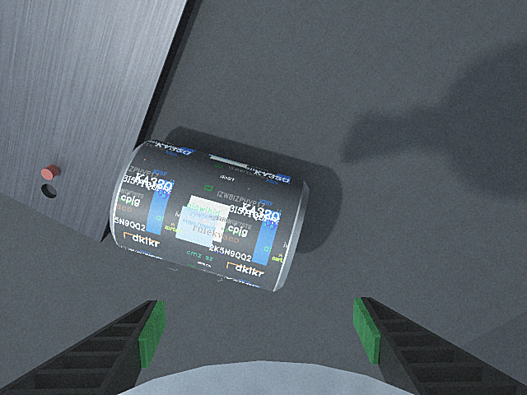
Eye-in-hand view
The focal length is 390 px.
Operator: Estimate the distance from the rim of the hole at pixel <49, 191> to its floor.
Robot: 0.5 centimeters
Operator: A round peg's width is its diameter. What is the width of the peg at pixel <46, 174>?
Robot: 0.9 centimeters
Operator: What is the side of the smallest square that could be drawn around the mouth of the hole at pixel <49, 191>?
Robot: 1.3 centimeters
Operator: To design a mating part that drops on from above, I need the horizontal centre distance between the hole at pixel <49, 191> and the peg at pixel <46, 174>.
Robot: 2.1 centimeters
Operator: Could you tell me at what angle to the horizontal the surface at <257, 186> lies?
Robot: 73°
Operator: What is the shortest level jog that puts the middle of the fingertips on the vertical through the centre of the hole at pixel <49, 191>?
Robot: 19.6 centimeters
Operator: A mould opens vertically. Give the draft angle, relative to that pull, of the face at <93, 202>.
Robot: 90°
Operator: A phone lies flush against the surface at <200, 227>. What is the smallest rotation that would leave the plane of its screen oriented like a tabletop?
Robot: 22°
